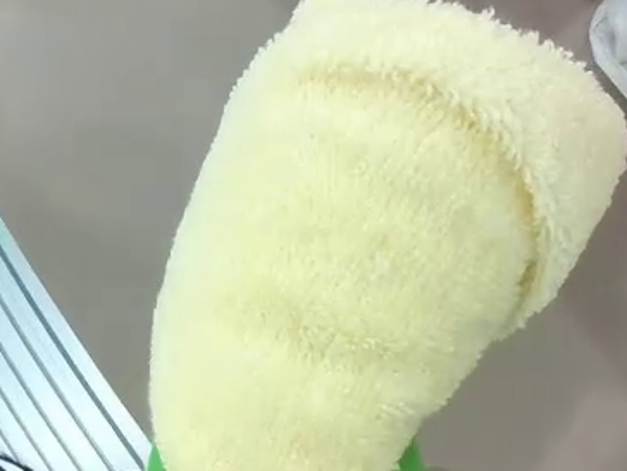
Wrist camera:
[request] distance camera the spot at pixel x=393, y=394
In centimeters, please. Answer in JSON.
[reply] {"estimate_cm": 10.7}
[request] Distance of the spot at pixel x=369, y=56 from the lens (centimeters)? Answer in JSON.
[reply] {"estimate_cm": 10.1}
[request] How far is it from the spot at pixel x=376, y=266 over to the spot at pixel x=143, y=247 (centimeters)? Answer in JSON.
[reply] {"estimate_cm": 26.1}
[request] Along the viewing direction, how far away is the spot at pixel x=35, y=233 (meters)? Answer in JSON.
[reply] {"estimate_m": 0.360}
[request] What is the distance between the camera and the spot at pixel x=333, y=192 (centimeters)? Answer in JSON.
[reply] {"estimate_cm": 10.1}
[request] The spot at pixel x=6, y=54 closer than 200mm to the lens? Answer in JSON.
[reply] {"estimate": false}
